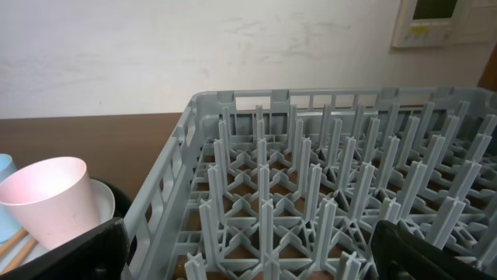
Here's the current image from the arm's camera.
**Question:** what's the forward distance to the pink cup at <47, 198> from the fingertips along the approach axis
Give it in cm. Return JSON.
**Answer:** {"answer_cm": 12}

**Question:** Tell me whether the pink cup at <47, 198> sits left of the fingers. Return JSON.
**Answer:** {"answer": true}

